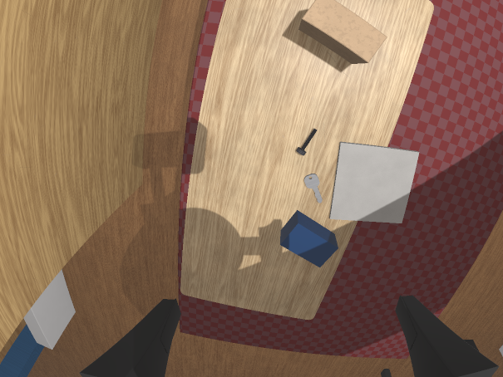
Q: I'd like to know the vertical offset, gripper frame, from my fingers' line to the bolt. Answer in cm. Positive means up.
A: 1.2
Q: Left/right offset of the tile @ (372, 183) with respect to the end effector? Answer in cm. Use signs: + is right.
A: 11.4
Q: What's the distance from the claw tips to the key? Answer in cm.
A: 26.6
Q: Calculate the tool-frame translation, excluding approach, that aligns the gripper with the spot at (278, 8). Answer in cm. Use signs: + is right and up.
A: [-0.8, 17.7]
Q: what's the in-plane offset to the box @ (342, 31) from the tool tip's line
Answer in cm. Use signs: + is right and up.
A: [5.1, 14.0]
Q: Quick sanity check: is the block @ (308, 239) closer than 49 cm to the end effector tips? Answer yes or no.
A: yes
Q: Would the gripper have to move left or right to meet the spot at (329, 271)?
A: right
